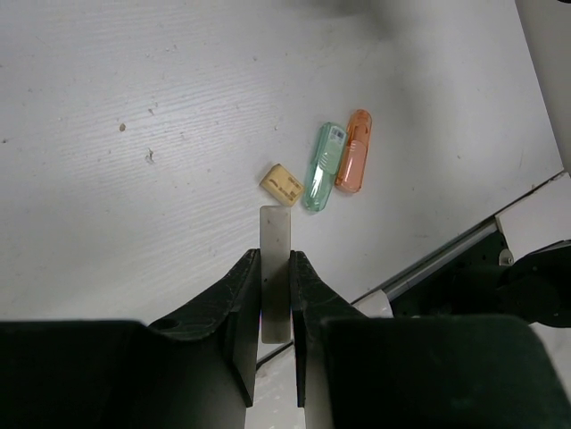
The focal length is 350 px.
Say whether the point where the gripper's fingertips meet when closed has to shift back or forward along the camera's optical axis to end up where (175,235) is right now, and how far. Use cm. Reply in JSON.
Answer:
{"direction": "forward", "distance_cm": 11.6}

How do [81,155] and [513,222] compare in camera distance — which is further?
[513,222]

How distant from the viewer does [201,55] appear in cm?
28.5

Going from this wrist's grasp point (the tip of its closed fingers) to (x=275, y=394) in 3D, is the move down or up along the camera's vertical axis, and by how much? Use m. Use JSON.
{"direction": "down", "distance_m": 0.129}

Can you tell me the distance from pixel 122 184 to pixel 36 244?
0.217 ft

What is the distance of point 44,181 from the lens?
0.755ft

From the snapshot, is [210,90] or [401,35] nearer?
[210,90]

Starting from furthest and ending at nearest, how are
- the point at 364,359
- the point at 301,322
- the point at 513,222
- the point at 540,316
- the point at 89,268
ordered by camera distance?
the point at 513,222, the point at 540,316, the point at 89,268, the point at 301,322, the point at 364,359

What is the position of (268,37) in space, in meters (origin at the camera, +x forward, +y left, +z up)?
(0.314, 0.018, 0.164)

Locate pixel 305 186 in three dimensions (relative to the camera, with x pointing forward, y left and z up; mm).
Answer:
(318, -16, 30)

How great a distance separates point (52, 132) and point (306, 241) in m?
0.210

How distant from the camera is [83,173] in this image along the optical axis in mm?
241

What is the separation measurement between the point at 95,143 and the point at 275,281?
187 mm

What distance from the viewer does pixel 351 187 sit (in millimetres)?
328

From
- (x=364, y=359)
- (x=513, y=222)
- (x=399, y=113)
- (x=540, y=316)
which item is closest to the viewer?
(x=364, y=359)

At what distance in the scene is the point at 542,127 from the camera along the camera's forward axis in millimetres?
506

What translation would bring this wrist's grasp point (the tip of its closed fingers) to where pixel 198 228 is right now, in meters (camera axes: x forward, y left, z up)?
(0.124, 0.064, 0.009)

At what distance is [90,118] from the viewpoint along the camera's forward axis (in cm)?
24.5

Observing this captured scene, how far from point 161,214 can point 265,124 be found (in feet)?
0.387

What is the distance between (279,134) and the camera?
12.26 inches

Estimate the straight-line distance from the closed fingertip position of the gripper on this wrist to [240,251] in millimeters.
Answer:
142

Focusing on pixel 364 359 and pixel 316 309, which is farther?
pixel 316 309

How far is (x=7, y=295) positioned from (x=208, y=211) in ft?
0.456

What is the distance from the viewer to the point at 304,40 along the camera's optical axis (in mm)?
331

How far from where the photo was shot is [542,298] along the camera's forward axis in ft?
0.900

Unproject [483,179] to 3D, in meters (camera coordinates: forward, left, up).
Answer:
(0.435, -0.245, 0.051)

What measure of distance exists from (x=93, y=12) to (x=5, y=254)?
0.179m
